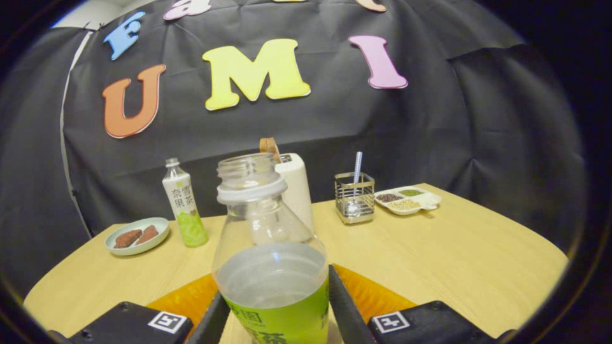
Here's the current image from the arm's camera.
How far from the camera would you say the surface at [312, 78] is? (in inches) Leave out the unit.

23.3

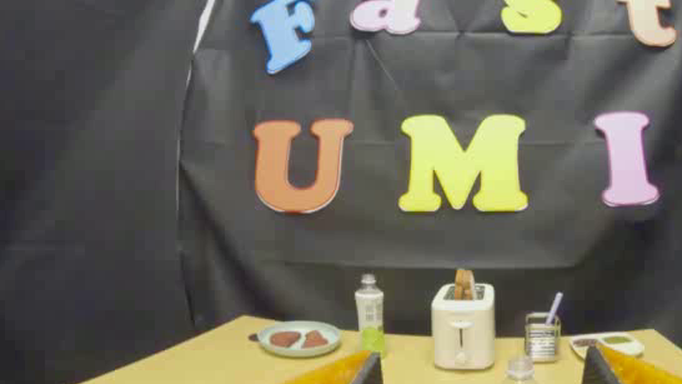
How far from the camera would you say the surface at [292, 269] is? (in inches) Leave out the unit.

44.7

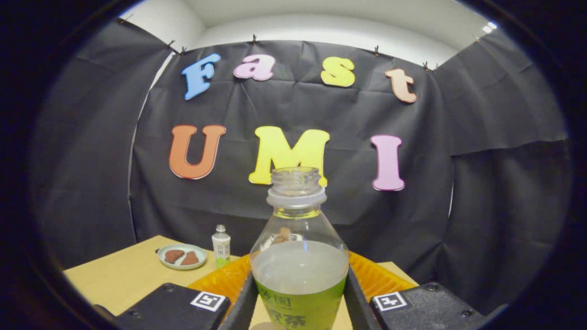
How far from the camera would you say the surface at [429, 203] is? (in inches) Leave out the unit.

28.2

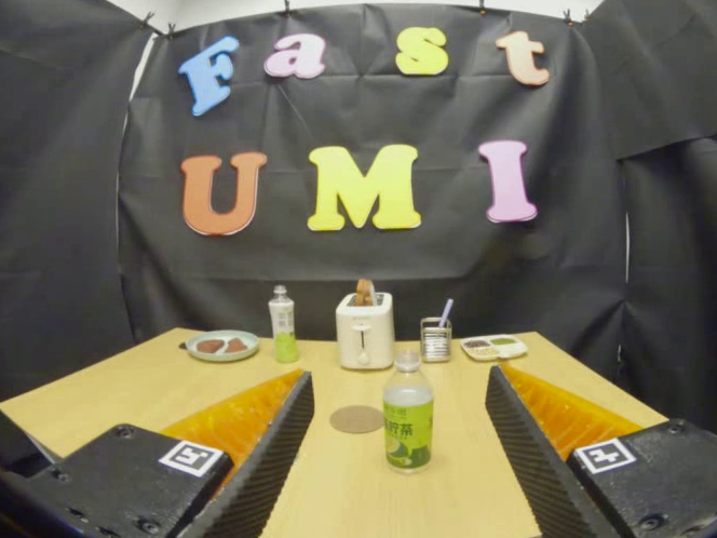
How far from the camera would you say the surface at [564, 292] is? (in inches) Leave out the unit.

38.2

